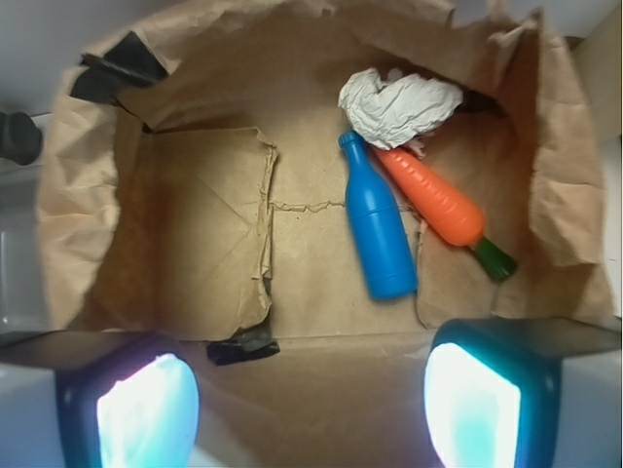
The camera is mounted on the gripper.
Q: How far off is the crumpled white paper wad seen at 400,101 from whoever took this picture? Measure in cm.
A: 18.0 cm
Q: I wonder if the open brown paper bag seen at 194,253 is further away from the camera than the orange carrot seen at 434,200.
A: yes
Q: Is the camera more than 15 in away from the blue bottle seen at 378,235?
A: no
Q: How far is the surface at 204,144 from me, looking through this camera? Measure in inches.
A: 9.2 in
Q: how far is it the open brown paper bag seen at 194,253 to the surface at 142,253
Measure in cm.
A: 3.7 cm
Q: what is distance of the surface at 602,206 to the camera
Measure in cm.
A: 12.1 cm
